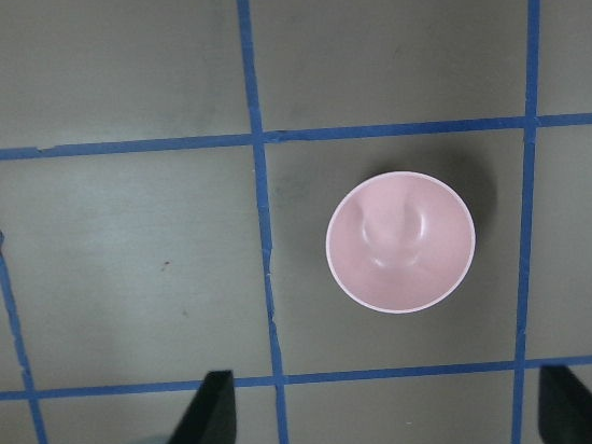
### The bowl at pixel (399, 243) sits on which side of the fingers, left or right? Tell me briefly.
Should be right.

